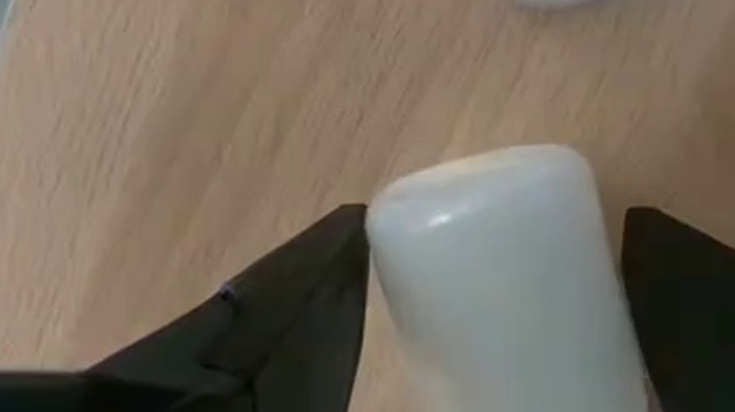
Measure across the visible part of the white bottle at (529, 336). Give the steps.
Actual size ≈ 3.4 cm
Edges: (410, 367), (626, 311)
Size in the image = √((626 - 410)² + (367 - 311)²) = 223 px
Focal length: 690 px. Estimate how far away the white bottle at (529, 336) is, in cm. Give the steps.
Distance from the camera = focal length × actual size / size in the image = 690 × 3.4 / 223 = 10.5 cm
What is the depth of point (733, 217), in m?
0.112
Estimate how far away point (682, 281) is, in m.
0.085
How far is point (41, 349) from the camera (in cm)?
12.7
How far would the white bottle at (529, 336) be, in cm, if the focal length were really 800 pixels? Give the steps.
Distance from the camera = focal length × actual size / size in the image = 800 × 3.4 / 223 = 12.2 cm
